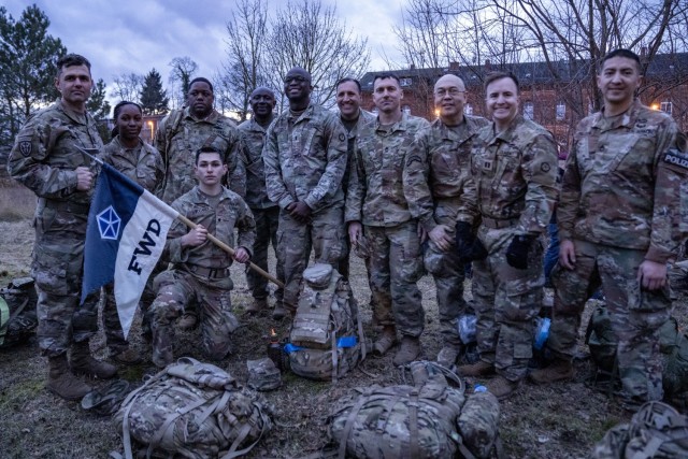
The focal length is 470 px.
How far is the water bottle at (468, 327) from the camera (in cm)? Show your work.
Edge pixels: (467, 314), (466, 344)
Real span ≈ 30.0 cm
Apparent span = sqrt((467 - 466)^2 + (344 - 314)^2) = 30 px
Depth = focal length * real span / apparent span = 470 * 30.0 / 30 = 470.0 cm
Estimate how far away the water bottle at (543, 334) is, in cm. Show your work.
Edge pixels: (544, 317), (539, 350)
Real span ≈ 31.0 cm
Apparent span = sqrt((544 - 539)^2 + (350 - 317)^2) = 33 px
Depth = focal length * real span / apparent span = 470 * 31.0 / 33 = 441.5 cm
